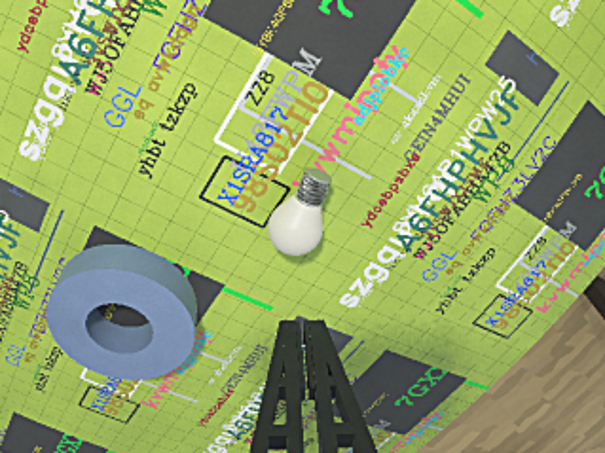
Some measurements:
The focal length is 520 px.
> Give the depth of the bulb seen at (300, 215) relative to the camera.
around 8.1 in
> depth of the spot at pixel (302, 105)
around 7.9 in
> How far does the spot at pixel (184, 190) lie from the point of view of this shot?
around 8.5 in
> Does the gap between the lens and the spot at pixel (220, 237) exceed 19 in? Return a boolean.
false
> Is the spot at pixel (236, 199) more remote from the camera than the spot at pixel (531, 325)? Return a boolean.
false
